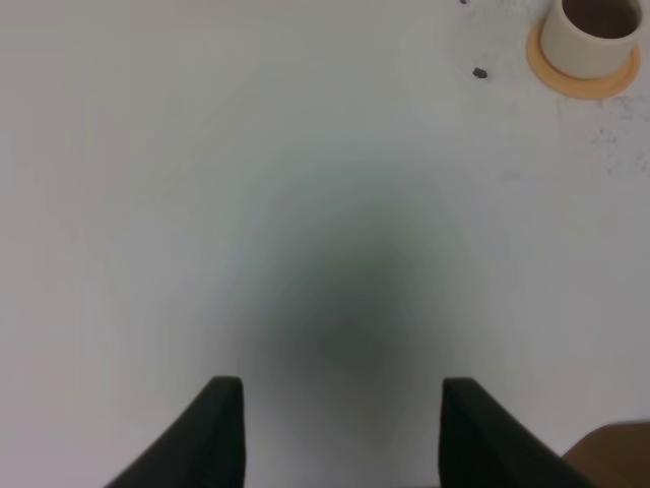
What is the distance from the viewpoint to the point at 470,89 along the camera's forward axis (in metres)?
0.362

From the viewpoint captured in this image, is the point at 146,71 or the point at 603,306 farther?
the point at 146,71

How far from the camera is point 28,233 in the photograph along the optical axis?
32.8 cm

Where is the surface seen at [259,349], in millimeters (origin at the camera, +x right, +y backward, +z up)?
(-35, -300, -50)

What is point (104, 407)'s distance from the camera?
0.289 meters

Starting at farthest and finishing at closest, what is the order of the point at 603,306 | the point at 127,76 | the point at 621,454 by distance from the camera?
the point at 127,76 → the point at 603,306 → the point at 621,454

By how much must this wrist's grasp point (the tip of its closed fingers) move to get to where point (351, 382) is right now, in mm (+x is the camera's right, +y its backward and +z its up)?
(7, -169, -34)

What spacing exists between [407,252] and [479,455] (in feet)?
0.740

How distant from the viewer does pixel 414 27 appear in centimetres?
38.1

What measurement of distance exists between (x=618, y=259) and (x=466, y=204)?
80mm

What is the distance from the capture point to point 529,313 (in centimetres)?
30.5

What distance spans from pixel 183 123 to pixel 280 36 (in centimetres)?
8.3

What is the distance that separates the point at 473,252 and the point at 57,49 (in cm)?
27.6

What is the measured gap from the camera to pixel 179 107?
0.360 m

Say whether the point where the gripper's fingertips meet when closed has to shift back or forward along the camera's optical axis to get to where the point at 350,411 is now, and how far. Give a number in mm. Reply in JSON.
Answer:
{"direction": "forward", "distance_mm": 163}

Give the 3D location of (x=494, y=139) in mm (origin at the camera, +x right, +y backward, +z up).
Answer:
(92, -348, 60)

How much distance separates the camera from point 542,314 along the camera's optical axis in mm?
305

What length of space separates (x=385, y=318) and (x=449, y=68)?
0.161 metres

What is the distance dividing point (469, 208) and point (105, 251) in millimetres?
194

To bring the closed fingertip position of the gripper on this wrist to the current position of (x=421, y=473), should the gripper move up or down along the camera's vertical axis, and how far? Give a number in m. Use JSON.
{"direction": "down", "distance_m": 0.070}

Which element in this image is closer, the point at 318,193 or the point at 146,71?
the point at 318,193

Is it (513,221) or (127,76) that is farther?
(127,76)

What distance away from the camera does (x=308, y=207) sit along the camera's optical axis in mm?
332

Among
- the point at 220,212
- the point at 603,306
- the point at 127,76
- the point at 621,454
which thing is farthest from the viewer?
the point at 127,76

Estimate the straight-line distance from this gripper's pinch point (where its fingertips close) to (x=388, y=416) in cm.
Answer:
17.0

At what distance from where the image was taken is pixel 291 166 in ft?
1.126

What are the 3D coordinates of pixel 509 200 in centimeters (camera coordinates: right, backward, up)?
(9.6, -33.2, 2.5)
